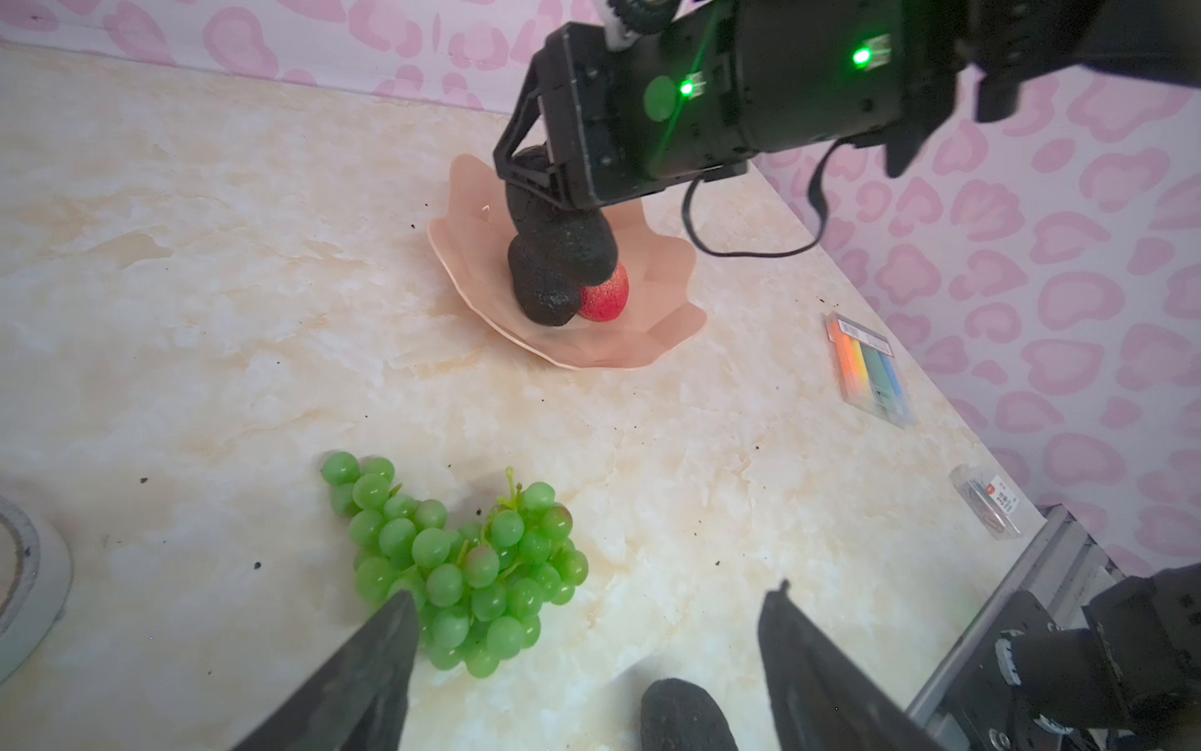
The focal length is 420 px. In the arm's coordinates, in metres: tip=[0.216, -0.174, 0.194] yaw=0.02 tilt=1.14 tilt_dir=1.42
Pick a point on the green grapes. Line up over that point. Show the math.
Green grapes: at (455, 565)
Going straight down, the gripper lands at: (469, 672)
Offset right in the image: about -0.017 m
Offset up in the image: about 0.041 m
Image right, in the arm's axes = (cos(yaw), sin(yaw)) = (cos(0.02), sin(0.02)) = (1.000, 0.020)
Image up, in the arm's axes = (-sin(yaw), cos(yaw)) = (-0.020, 1.000)
Move = offset right * image right + offset up * image up = -0.017 * (1.000, 0.020) + 0.041 * (-0.020, 1.000) = (-0.018, 0.041) m
Goal = tip + move = (0.216, -0.174) + (-0.018, 0.041) = (0.198, -0.133) m
Distance to move = sqrt((-0.018)^2 + 0.041^2) = 0.045 m
Already lined up (within 0.02 m)? 0.045 >= 0.02, so no
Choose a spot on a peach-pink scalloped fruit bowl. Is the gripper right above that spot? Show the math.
Peach-pink scalloped fruit bowl: at (624, 351)
Going straight down, the gripper lands at: (469, 672)
Offset right in the image: about 0.095 m
Offset up in the image: about 0.219 m
Image right, in the arm's axes = (cos(yaw), sin(yaw)) = (cos(0.02), sin(0.02)) = (1.000, 0.020)
Image up, in the arm's axes = (-sin(yaw), cos(yaw)) = (-0.020, 1.000)
Move = offset right * image right + offset up * image up = 0.095 * (1.000, 0.020) + 0.219 * (-0.020, 1.000) = (0.091, 0.221) m
Goal = tip + move = (0.216, -0.174) + (0.091, 0.221) = (0.307, 0.047) m
Distance to move = sqrt(0.091^2 + 0.221^2) = 0.239 m
Lined up (within 0.02 m)? 0.239 >= 0.02, so no
